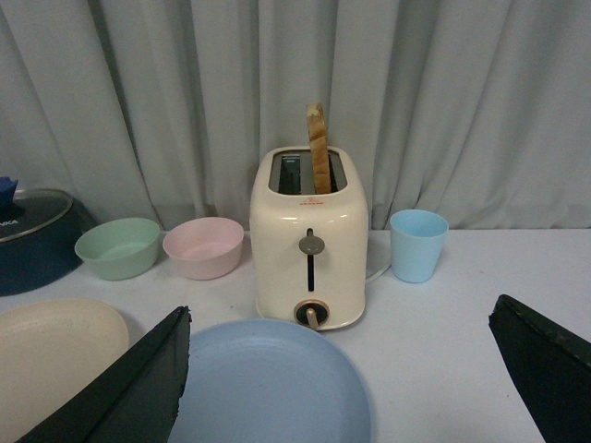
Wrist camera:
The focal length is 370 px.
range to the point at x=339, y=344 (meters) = 0.420
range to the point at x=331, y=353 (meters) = 0.383
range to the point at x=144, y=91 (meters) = 0.503
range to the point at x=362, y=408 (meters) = 0.328
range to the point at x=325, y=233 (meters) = 0.360
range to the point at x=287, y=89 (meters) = 0.492
